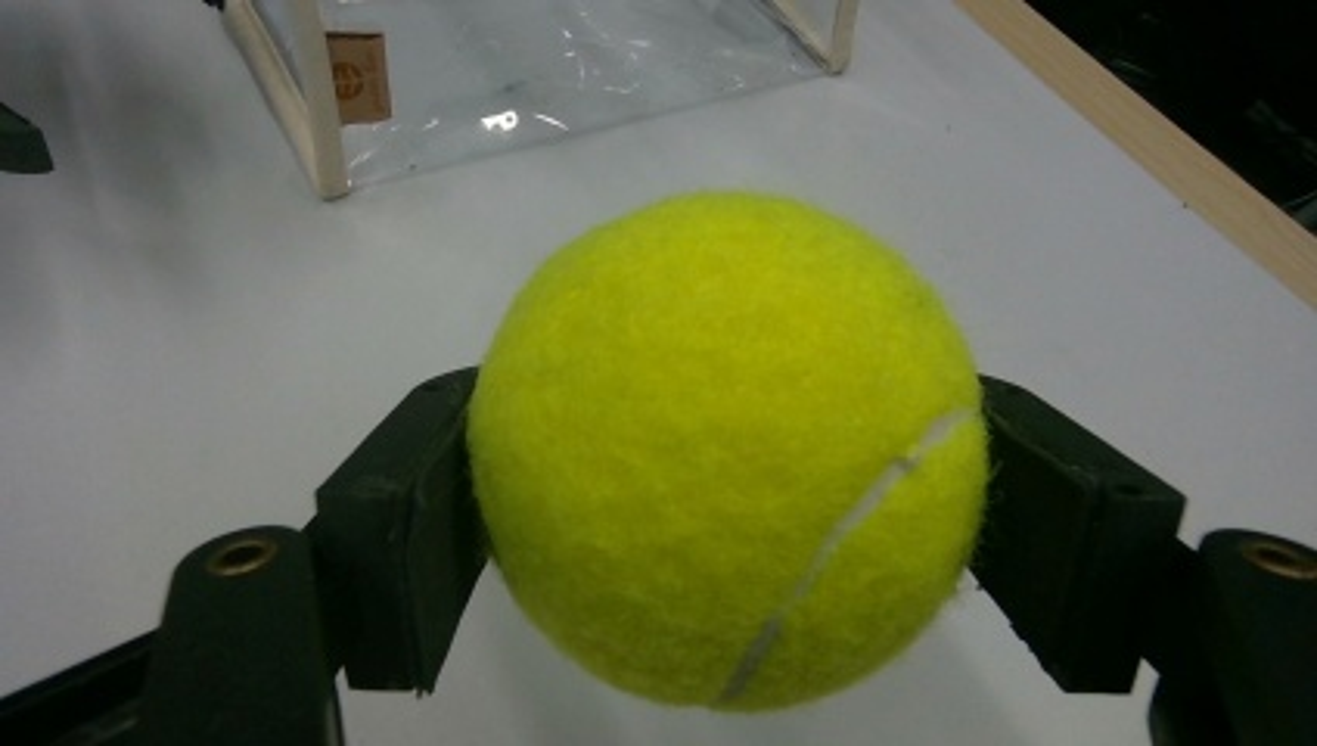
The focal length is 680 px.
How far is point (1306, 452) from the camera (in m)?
0.25
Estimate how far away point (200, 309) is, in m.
0.21
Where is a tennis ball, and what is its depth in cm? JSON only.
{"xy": [728, 442], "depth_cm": 6.6}
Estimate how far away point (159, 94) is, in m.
0.25
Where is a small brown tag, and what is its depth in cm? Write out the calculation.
Position in the image: (358, 63)
Edge pixels: (332, 80), (387, 73)
Span in the image = √((387 - 332)² + (80 - 73)²) = 55 px
Actual span ≈ 1.7 cm
Depth = focal length · actual span / span in the image = 680 · 1.7 / 55 = 21.0 cm
